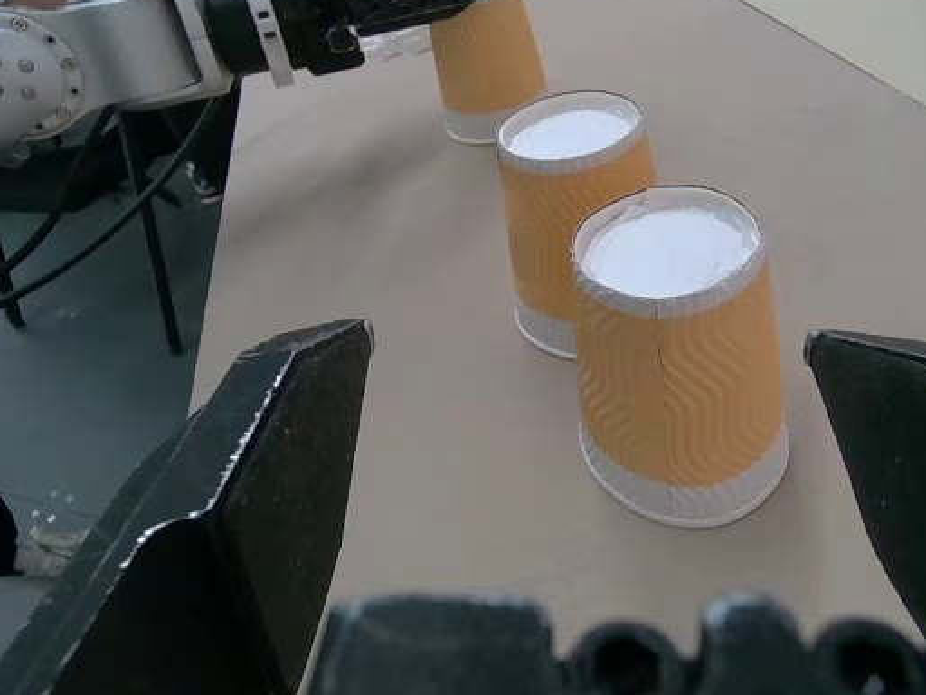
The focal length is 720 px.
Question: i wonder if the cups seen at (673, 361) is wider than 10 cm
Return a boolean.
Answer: False

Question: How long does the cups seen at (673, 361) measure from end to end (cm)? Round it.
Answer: 10 cm.

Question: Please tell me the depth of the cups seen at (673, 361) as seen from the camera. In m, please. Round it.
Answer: 0.19 m.

